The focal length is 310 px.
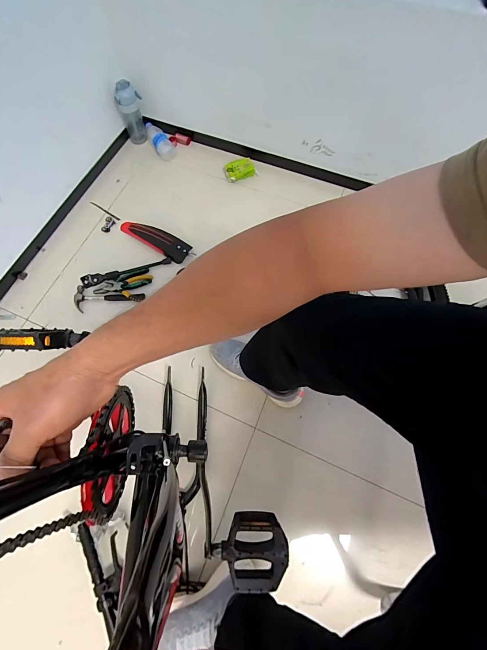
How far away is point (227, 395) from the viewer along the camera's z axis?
92.3 cm

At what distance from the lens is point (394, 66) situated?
30.16 inches

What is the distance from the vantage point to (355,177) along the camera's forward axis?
114.5 cm

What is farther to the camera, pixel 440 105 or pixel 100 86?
pixel 100 86

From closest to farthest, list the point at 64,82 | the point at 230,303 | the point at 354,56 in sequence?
the point at 230,303 → the point at 354,56 → the point at 64,82

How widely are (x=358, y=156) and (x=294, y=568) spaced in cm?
122.8

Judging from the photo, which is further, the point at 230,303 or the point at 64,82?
the point at 64,82

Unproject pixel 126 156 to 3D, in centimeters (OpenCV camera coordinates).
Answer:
(-48.2, -69.2, 118.4)

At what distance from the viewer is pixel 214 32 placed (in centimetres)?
90.1

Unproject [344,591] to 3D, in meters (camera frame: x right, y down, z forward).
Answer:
(0.227, 0.606, 0.803)

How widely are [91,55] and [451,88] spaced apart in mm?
1081

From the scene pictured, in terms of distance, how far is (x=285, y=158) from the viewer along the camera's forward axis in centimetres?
117.2

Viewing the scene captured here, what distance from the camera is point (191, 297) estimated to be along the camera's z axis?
279mm

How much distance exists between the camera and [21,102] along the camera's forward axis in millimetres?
822

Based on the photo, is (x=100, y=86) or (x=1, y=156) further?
(x=100, y=86)

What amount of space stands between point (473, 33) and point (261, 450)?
1.12m

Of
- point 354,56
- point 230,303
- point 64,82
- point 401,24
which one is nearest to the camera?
point 230,303

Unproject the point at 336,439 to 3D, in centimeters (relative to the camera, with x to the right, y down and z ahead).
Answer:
(24.8, 30.6, 91.3)

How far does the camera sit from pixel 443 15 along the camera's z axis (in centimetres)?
65.4

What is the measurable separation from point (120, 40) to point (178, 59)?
19.6cm

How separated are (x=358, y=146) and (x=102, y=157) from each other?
94.5cm

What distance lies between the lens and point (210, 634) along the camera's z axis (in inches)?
25.13

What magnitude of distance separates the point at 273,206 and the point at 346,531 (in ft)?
3.33
